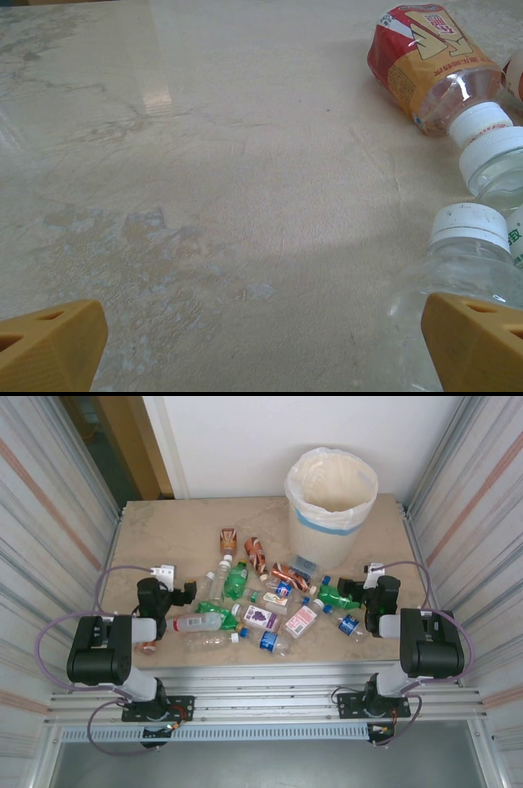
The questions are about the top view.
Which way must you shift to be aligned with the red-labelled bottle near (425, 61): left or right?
Right.
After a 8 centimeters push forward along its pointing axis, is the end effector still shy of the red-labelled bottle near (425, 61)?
Yes.
